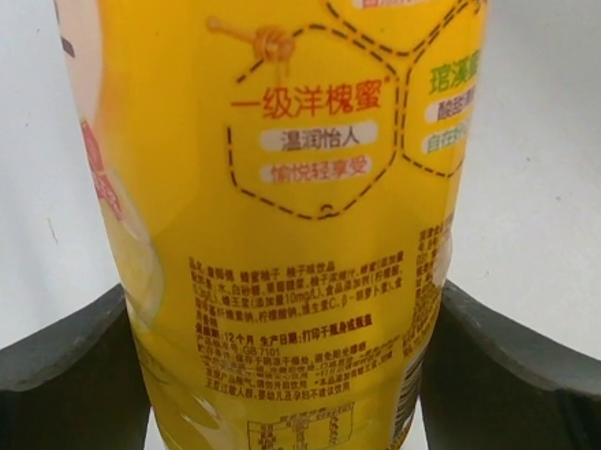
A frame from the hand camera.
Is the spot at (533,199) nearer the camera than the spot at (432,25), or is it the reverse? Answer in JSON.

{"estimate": "spot at (432,25)"}

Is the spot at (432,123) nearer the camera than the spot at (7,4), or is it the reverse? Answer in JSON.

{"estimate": "spot at (432,123)"}

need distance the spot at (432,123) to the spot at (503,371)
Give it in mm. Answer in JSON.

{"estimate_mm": 41}

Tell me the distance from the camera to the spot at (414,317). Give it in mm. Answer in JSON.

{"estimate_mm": 92}

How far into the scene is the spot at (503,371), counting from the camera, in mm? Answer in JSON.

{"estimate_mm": 82}

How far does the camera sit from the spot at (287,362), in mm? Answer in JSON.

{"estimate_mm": 86}

